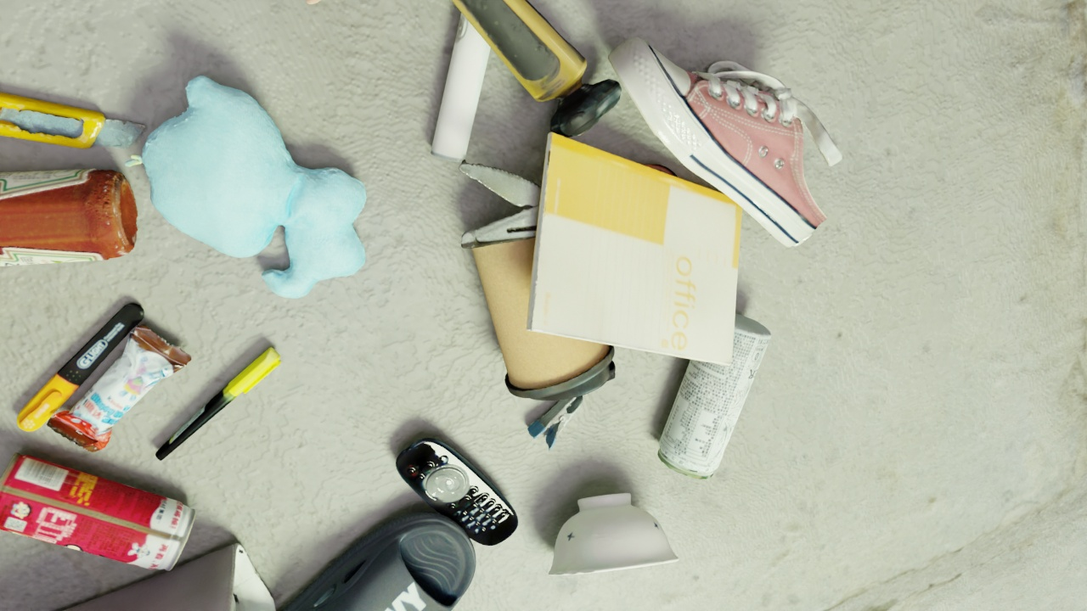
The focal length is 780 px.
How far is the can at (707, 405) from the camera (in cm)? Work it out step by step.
Edges: (743, 315), (680, 473)
Actual size ≈ 15.3 cm
Size in pixels = √((743 - 680)² + (473 - 315)²) = 170 px
Distance = focal length × actual size / size in pixels = 780 × 15.3 / 170 = 70.2 cm
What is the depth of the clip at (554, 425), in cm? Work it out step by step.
Edges: (582, 396), (547, 447)
Actual size ≈ 5.5 cm
Size in pixels = √((582 - 547)² + (447 - 396)²) = 62 px
Distance = focal length × actual size / size in pixels = 780 × 5.5 / 62 = 69.2 cm
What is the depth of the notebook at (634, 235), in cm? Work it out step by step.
Edges: (535, 235), (738, 269)
Actual size ≈ 15.9 cm
Size in pixels = √((738 - 535)² + (269 - 235)²) = 206 px
Distance = focal length × actual size / size in pixels = 780 × 15.9 / 206 = 60.2 cm
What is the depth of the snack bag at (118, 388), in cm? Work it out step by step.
Edges: (164, 339), (70, 440)
Actual size ≈ 10.2 cm
Size in pixels = √((164 - 70)² + (440 - 339)²) = 138 px
Distance = focal length × actual size / size in pixels = 780 × 10.2 / 138 = 57.7 cm
